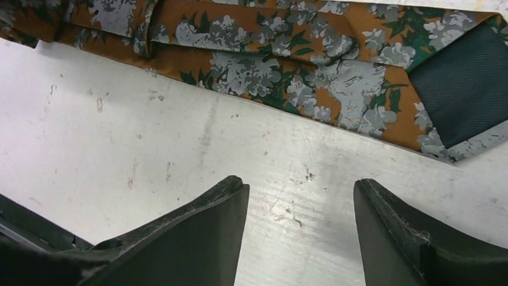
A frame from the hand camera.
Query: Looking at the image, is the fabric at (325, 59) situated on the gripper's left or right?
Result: For the fabric at (325, 59), it's right.
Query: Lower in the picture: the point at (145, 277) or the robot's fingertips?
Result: The point at (145, 277) is lower in the picture.
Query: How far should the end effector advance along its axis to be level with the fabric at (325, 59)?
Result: I'd say 7.9 centimeters.
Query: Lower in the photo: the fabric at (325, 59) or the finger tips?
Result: The finger tips are lower in the photo.
